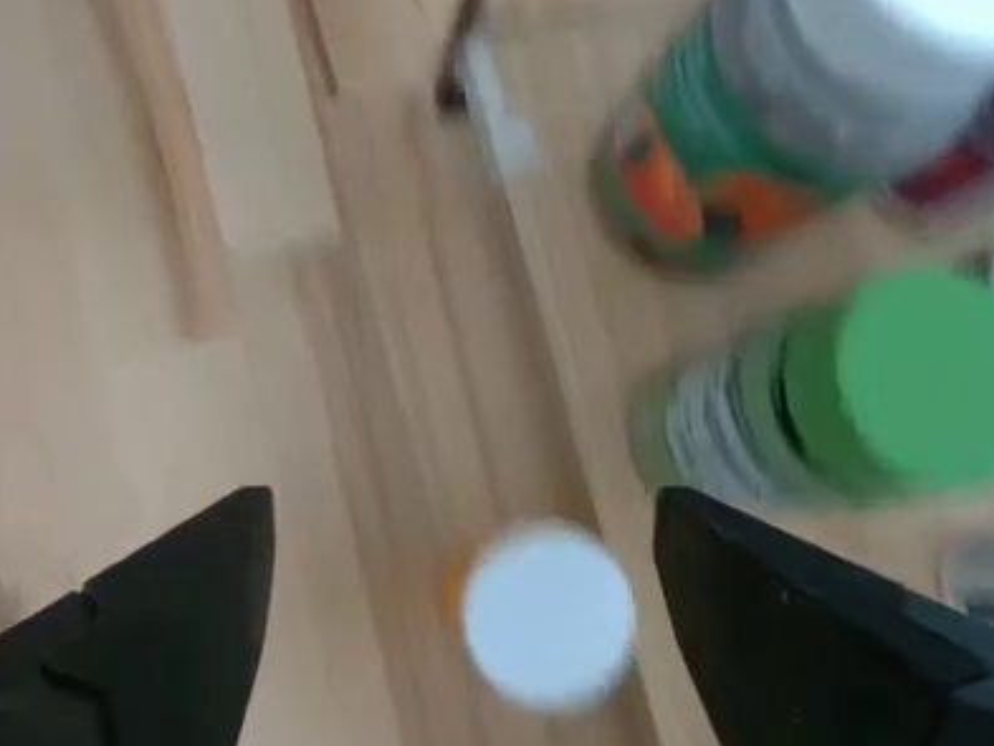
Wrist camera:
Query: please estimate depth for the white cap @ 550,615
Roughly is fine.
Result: 21 cm
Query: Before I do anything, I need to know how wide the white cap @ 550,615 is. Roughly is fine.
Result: 4 cm
